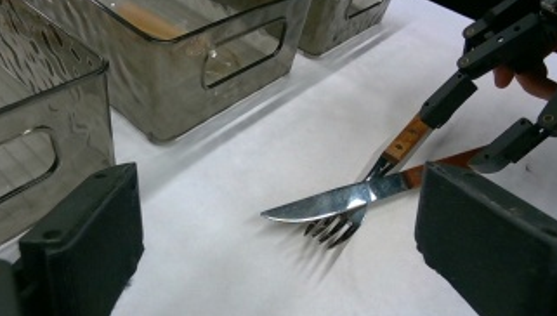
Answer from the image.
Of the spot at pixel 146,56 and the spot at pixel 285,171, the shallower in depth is the spot at pixel 146,56.
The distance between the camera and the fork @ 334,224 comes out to 22.8 cm.
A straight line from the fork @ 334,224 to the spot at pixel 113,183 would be 16.5 cm long.
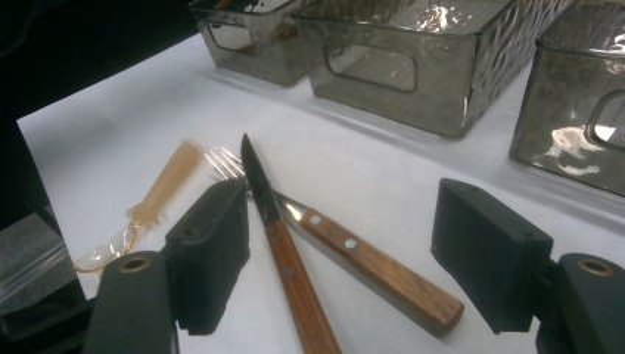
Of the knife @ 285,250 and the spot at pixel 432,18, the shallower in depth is the knife @ 285,250.
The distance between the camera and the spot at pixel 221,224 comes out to 7.5 cm.
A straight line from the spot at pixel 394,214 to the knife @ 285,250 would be 7.0 cm long.
